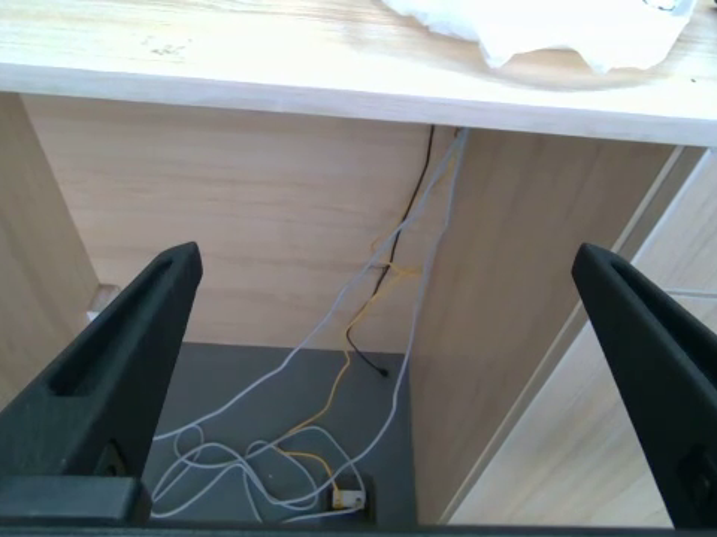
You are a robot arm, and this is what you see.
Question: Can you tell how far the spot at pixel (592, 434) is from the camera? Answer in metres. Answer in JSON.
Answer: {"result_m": 0.589}

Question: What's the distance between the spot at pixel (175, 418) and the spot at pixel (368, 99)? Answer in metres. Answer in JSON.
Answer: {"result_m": 1.108}

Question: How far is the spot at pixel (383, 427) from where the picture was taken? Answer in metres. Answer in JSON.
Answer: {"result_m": 1.214}

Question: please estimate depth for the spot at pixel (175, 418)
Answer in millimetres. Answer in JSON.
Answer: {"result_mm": 1197}

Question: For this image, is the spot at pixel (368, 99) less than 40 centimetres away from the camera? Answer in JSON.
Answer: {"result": true}

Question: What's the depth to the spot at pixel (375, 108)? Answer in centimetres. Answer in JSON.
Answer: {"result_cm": 28.6}

